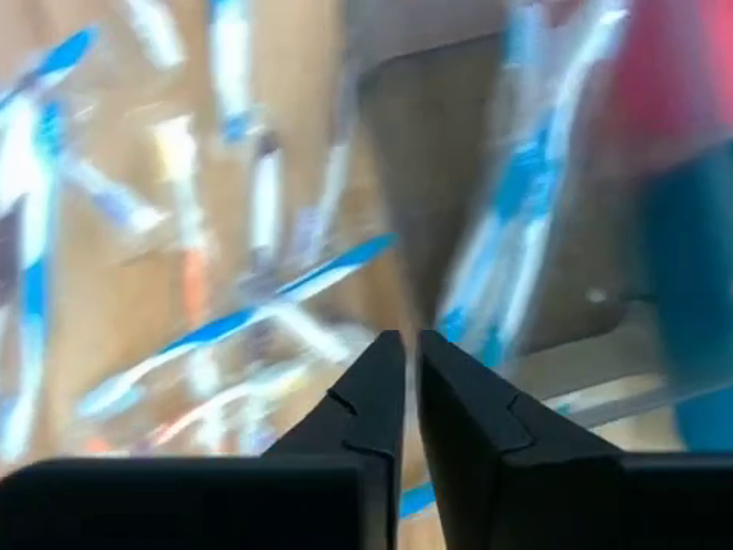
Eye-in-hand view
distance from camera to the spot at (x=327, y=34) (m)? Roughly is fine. 0.26 meters.
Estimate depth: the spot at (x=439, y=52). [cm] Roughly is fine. 26 centimeters.
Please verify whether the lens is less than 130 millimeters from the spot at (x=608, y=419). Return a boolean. False
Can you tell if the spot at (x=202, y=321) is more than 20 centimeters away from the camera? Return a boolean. True
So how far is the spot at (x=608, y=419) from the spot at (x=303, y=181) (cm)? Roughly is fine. 22 centimeters.
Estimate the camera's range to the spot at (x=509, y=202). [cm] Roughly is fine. 23 centimeters.
